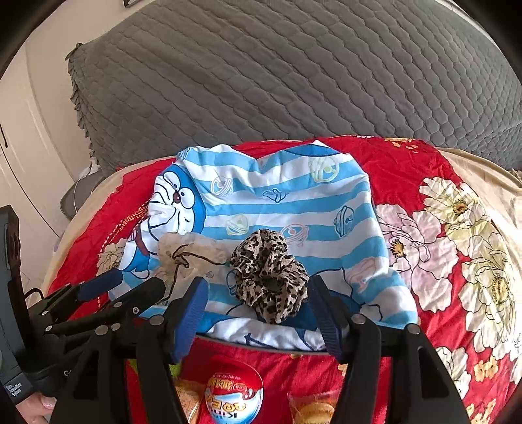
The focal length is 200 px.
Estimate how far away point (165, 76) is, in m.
0.377
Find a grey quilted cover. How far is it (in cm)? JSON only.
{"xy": [185, 72], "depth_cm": 37.4}
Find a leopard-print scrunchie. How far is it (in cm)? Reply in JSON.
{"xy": [261, 264], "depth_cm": 19.9}
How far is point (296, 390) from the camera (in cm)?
13.2
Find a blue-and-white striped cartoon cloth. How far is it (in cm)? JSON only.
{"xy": [309, 193], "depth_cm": 26.0}
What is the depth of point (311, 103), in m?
0.409
